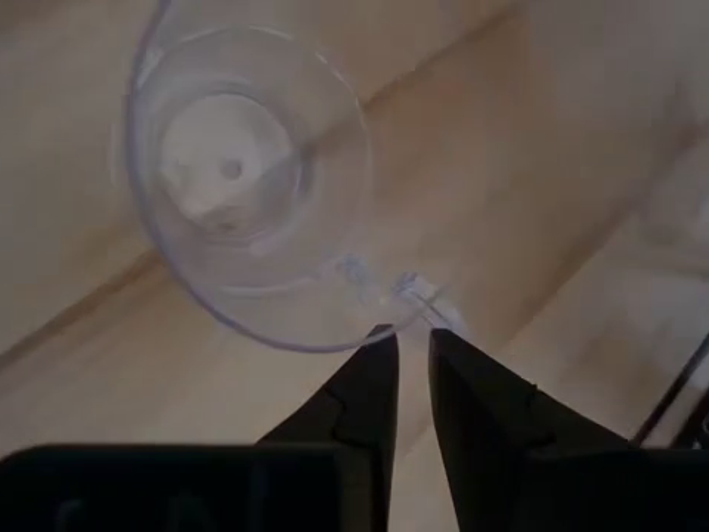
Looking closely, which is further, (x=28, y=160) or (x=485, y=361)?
(x=28, y=160)

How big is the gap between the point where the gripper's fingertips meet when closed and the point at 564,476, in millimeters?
64

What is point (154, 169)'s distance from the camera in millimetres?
149

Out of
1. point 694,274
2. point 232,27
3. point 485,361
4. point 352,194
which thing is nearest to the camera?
point 485,361

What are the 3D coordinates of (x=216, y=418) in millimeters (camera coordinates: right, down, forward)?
(-49, 55, 173)

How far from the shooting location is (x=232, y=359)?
0.172 meters

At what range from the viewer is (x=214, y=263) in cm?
16.1

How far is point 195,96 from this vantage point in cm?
15.2

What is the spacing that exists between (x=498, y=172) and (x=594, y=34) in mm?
95

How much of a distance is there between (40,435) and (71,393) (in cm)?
1.4

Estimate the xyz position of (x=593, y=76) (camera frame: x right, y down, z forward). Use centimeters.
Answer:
(12.4, -9.9, 24.4)

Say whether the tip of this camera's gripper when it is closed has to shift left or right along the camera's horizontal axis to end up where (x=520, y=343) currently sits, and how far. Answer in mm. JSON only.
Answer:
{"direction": "right", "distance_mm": 74}

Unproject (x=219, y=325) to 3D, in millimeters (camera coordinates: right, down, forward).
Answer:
(-47, 21, 167)

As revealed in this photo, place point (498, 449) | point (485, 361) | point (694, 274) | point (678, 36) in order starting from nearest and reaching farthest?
point (498, 449) → point (485, 361) → point (678, 36) → point (694, 274)

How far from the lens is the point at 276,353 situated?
7.11 inches

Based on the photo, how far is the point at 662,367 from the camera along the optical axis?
330mm

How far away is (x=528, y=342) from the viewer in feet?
0.825

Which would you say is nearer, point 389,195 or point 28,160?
point 28,160

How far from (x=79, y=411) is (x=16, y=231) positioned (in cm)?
5.7

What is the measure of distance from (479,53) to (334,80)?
0.238 feet

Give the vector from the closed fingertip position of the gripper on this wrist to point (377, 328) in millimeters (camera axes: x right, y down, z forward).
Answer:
(-4, 6, 93)

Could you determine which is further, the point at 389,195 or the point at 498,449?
the point at 389,195

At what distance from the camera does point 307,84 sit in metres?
0.169

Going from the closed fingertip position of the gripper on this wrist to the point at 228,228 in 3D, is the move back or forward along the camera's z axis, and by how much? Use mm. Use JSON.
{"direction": "forward", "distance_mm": 52}

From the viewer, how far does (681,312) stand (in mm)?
332
